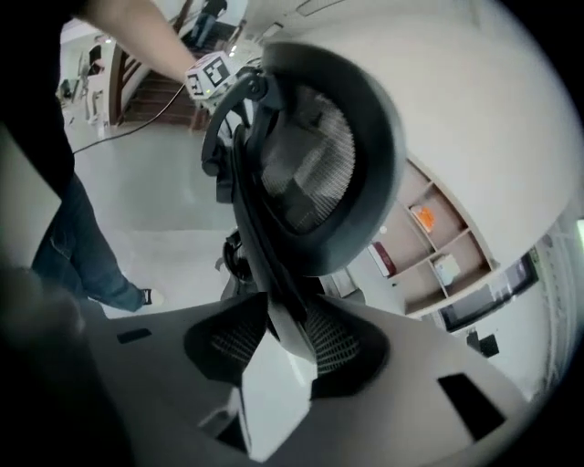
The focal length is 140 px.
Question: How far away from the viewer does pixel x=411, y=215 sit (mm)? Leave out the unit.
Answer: 636

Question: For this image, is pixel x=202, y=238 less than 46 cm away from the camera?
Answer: no

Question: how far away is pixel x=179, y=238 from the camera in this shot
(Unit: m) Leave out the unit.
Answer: 0.805

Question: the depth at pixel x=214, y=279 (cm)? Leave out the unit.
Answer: 91.6

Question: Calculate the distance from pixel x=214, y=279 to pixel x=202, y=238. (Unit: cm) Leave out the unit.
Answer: 31.8

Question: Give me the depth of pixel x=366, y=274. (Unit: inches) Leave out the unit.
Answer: 26.9

